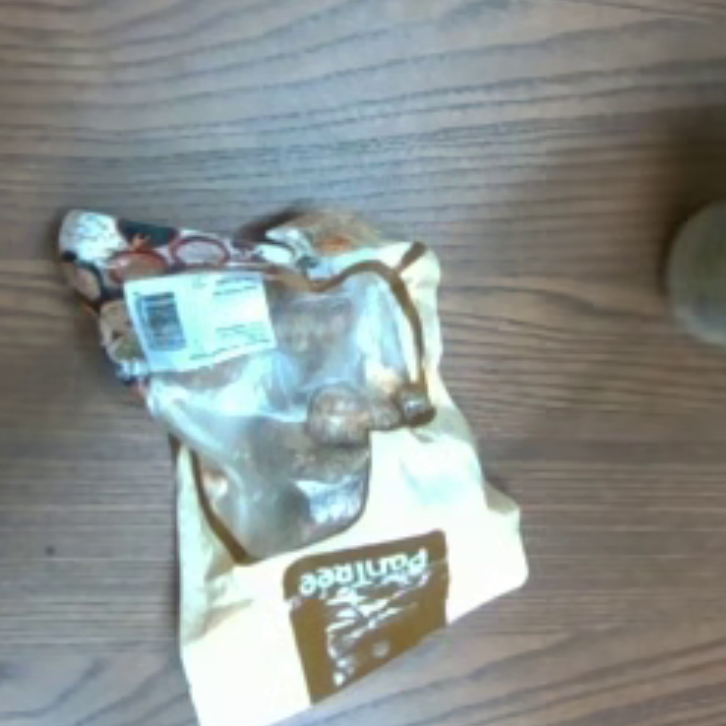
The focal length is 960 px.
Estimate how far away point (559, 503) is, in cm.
43.6
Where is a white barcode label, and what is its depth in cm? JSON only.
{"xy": [202, 314], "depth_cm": 34.7}
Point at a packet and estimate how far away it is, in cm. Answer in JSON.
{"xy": [270, 329], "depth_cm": 35.1}
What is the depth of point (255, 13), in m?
0.384
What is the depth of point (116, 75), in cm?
37.3
